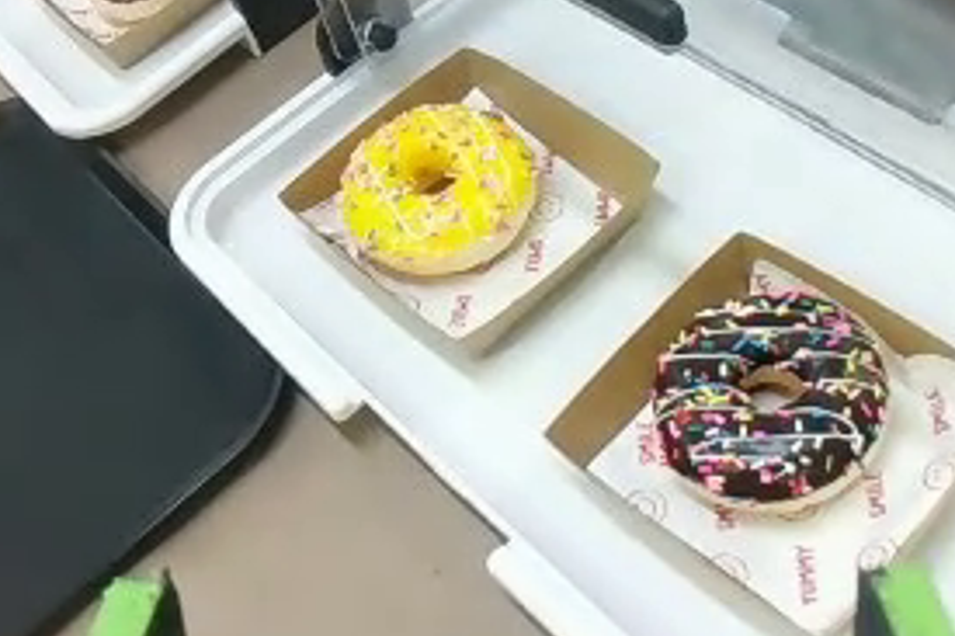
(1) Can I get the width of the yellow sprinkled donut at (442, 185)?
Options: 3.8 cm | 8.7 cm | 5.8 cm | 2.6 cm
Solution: 8.7 cm
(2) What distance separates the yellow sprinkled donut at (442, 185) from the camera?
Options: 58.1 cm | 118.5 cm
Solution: 58.1 cm
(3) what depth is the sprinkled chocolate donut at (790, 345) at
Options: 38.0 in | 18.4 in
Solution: 18.4 in
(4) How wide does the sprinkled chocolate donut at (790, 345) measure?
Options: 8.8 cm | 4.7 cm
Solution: 8.8 cm
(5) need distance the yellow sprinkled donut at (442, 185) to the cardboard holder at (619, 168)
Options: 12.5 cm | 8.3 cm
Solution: 8.3 cm
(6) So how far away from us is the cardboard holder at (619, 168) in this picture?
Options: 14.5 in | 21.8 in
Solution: 21.8 in
